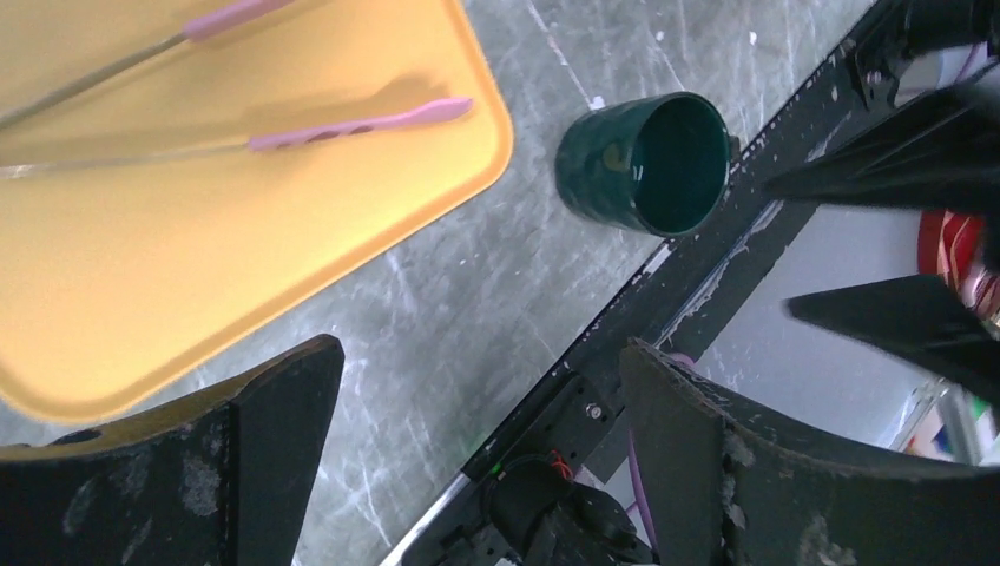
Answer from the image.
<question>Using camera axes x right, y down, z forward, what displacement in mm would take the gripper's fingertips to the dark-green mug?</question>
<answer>[118, -118, 232]</answer>
